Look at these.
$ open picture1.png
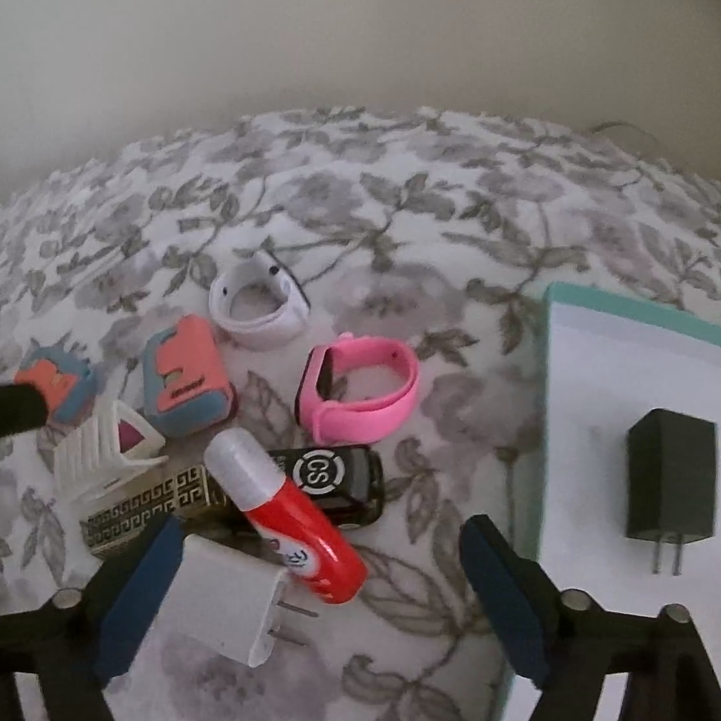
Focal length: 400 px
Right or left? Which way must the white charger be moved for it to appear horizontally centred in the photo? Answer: Right.
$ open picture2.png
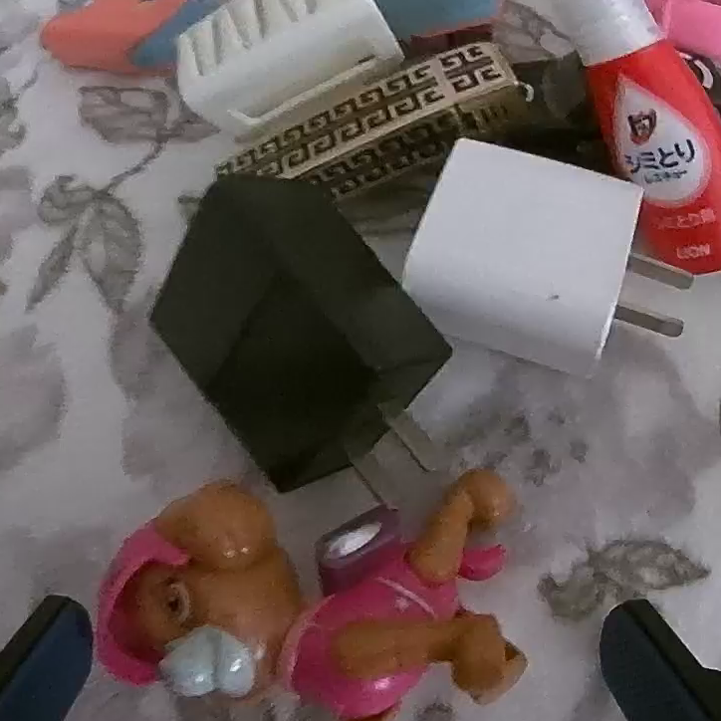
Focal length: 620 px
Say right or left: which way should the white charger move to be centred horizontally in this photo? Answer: Left.
